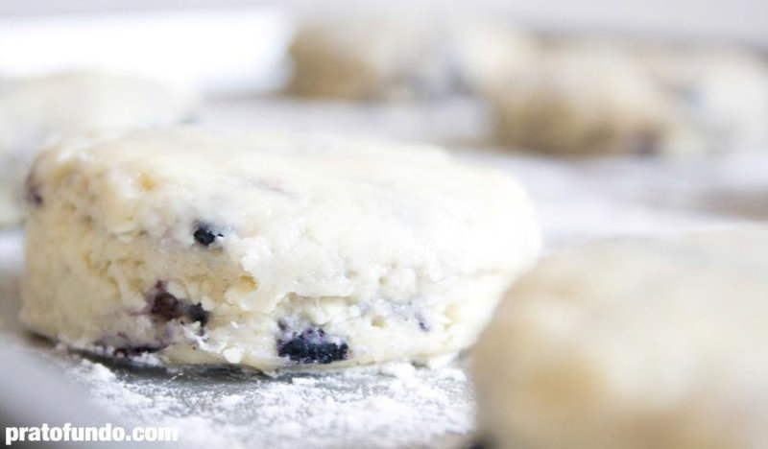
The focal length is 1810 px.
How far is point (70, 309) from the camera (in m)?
0.23
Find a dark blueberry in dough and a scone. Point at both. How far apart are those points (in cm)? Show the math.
Dark blueberry in dough: at (312, 347), depth: about 22.6 cm
Scone: at (267, 248), depth: about 22.2 cm
Offset in the image plane: about 1.4 cm
Depth offset = 22.6 - 22.2 = 0.4 cm
Total distance = sqrt(offset in the image plane^2 + depth offset^2) = sqrt(1.4^2 + 0.4^2) = 1.5 cm
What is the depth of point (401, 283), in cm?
23.0
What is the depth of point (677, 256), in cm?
19.0
